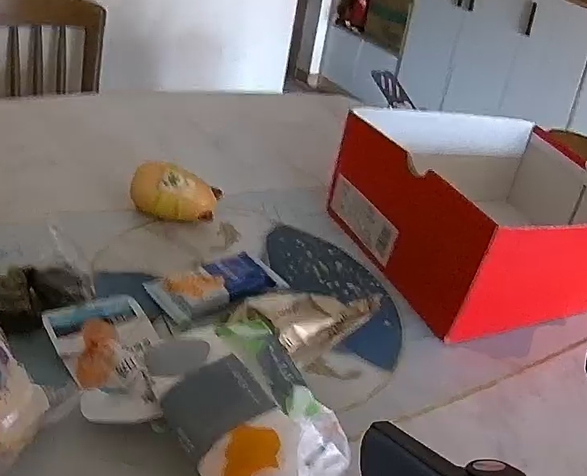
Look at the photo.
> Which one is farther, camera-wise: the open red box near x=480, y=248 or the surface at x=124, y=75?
surface at x=124, y=75
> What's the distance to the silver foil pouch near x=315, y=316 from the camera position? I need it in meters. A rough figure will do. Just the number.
0.38
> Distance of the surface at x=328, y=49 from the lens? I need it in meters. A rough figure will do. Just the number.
3.42
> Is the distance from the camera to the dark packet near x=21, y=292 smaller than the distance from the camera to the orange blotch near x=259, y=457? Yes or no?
No.
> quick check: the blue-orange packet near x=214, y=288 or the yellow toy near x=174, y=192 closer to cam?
blue-orange packet
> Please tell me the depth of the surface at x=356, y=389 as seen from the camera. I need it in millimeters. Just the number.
405
